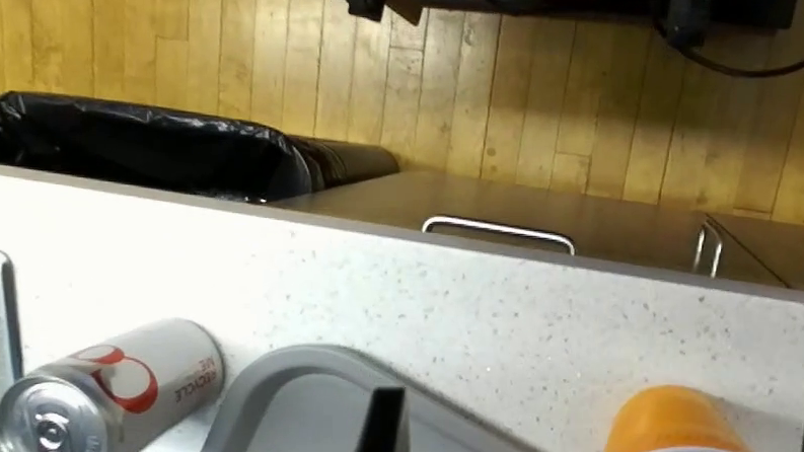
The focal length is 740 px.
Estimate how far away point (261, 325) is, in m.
0.407
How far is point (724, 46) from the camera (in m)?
1.098
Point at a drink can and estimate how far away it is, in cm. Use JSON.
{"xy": [98, 400], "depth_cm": 32.0}
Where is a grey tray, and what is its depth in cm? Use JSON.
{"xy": [287, 426], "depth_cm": 41.8}
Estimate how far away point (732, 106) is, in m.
1.112
